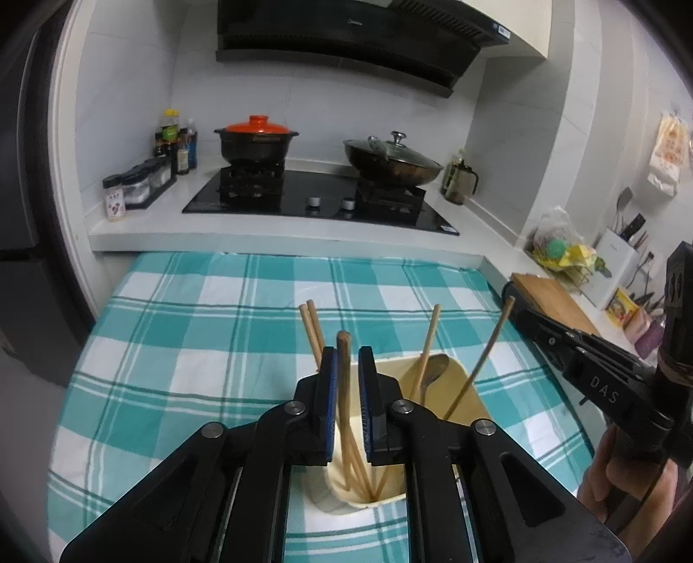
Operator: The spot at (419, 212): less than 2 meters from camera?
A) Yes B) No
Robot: A
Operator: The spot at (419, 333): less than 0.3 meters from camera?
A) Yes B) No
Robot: B
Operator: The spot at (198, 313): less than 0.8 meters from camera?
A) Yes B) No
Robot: A
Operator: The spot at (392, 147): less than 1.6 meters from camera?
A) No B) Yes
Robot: B
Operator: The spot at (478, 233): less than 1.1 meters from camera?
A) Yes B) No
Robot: A
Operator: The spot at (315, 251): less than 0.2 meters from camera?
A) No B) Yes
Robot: A
